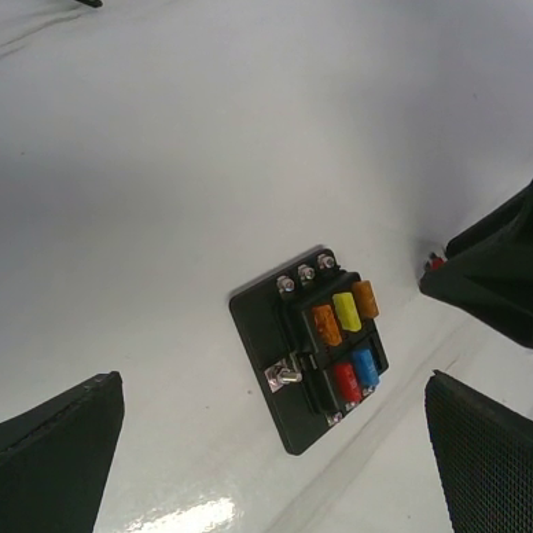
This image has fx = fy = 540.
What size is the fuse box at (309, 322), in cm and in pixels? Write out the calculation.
Real size ≈ 8.5 cm
Endpoints: (287, 266), (347, 415)
Apparent size = √((347 − 287)² + (415 − 266)²) = 161 px
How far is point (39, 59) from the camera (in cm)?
19.3
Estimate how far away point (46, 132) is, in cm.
19.4
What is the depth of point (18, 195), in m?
0.188
